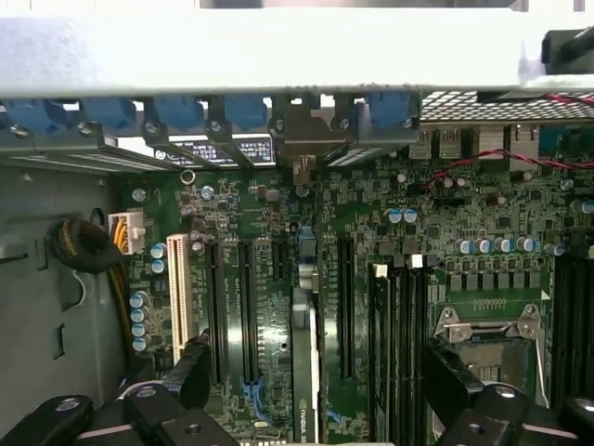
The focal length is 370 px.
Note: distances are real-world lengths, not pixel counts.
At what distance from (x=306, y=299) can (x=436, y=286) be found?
0.109m

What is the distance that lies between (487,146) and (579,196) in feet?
0.290

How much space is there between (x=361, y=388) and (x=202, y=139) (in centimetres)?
19.1

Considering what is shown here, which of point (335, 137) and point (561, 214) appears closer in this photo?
point (335, 137)

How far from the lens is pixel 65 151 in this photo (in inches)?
4.69

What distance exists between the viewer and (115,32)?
72 millimetres

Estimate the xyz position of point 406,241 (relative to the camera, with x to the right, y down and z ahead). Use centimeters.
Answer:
(7.0, 0.9, 23.0)

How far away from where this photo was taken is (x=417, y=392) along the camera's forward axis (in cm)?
23.8

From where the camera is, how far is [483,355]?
0.781ft

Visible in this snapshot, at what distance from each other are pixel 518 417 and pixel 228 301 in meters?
0.174

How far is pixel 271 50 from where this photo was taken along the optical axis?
0.074 meters

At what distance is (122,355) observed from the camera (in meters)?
0.226

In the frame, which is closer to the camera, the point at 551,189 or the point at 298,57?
the point at 298,57

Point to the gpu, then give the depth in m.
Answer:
(304, 372), 0.162 m

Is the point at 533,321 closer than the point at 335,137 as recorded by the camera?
No

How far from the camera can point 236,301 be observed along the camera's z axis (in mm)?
230

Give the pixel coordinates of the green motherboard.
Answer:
(483, 215)

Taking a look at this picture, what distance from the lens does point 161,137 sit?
0.116m

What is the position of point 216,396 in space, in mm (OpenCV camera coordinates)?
(-51, 109, 234)
